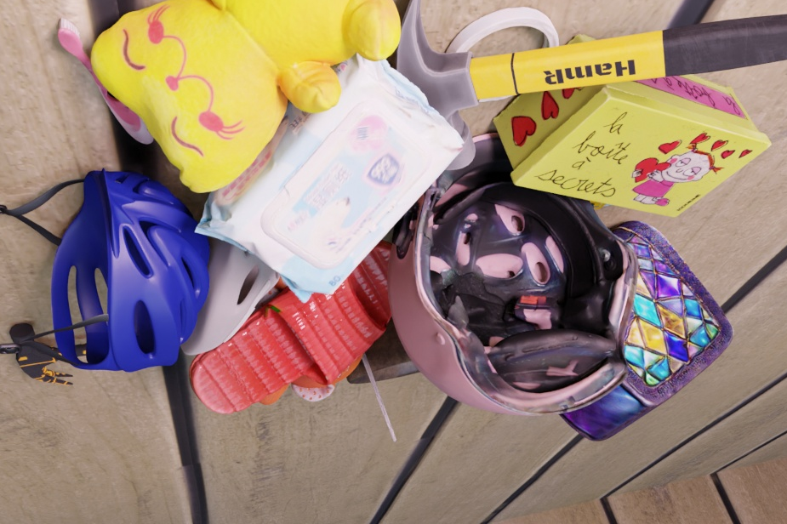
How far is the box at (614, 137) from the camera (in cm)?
70.1
